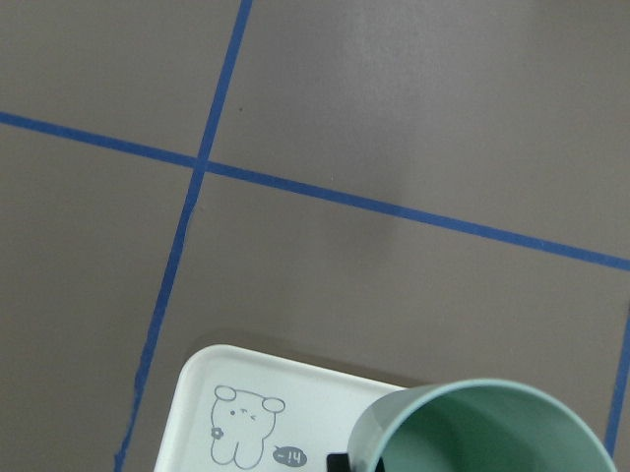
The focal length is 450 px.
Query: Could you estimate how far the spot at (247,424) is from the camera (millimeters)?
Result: I'd say 379 millimeters.
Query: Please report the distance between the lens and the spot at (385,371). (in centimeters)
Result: Its depth is about 39.1 centimeters.
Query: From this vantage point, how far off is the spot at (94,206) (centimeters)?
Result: Looks like 39.1 centimeters.
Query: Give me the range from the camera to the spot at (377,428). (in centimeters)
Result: Maybe 17.0 centimeters.
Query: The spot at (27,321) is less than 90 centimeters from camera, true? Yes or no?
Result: Yes
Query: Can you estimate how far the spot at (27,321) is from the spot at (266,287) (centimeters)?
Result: I get 20.3 centimeters.
